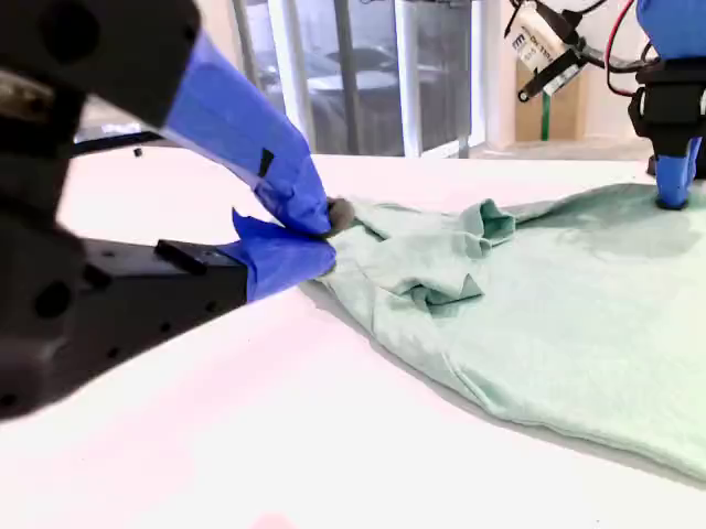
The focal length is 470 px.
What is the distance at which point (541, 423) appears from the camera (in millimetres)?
190

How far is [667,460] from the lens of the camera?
16.8 centimetres

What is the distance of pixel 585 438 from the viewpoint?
182 millimetres
